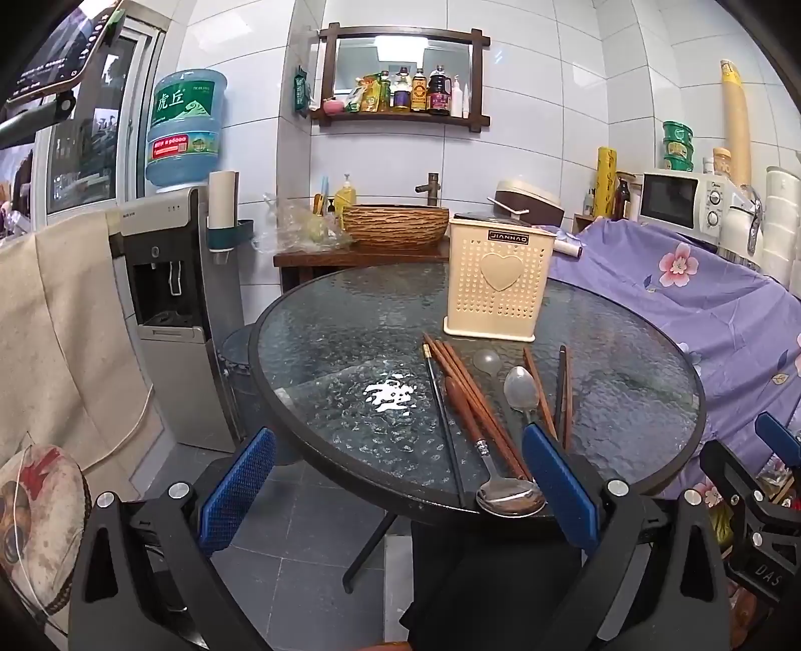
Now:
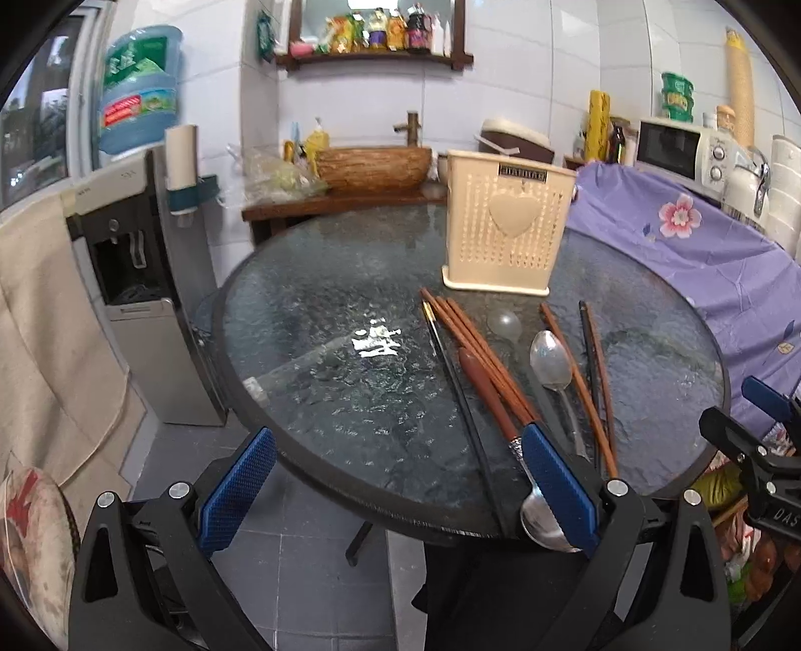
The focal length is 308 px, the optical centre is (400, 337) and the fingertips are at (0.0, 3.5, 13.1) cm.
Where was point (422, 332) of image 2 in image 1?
[419, 366]
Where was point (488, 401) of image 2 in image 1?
[463, 416]
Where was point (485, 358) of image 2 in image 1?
[466, 385]
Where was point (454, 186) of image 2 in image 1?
[452, 248]
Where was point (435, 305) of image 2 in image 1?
[432, 346]
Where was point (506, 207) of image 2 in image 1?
[494, 265]
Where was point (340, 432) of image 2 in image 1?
[346, 428]
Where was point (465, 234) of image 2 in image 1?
[461, 289]
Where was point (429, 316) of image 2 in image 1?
[426, 353]
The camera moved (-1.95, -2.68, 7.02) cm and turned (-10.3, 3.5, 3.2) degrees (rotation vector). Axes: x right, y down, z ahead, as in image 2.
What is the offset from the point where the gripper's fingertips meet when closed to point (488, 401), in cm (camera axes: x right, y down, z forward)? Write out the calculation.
Same point in image 1: (463, 416)
Lens distortion: small
Without the rotation = (463, 416) rotated by (10.3, -3.5, -3.2) degrees = (445, 356)
Disparity in y = 356 - 401 = -45 px
Pixels from centre = 356 - 337 = 19 px
Depth = (focal length * move down - pixels from centre * move ahead) / disparity = (308 * (-2.68) - 19 * 7.02) / (-45) = (-825.44 - 133.38) / (-45) = -958.82 / (-45) = 21.3 cm
Right of the camera: about 6.4 cm
Down from the camera: about 4.7 cm
Offset = (right, down, depth) - fingertips = (6.4, 4.7, 21.3) - (0.0, 3.5, 13.1) = (6.4, 1.2, 8.2) cm
Between the fingers? no
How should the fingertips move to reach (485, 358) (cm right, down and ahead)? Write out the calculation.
Same point in image 1: (466, 385)
Lens distortion: small
Without the rotation = (466, 385) rotated by (10.3, -3.5, -3.2) degrees = (447, 326)
Disparity in x = 447 - 485 = -38 px
Pixels from centre = 447 - 400 = 47 px
Depth = (focal length * move right - pixels from centre * move ahead) / disparity = (308 * (-1.95) - 47 * 7.02) / (-38) = (-600.6 - 329.94) / (-38) = -930.54 / (-38) = 24.5 cm
Right of the camera: about 7.0 cm
Down from the camera: about 1.7 cm
Offset = (right, down, depth) - fingertips = (7.0, 1.7, 24.5) - (0.0, 3.5, 13.1) = (7.0, -1.8, 11.4) cm
Between the fingers? no
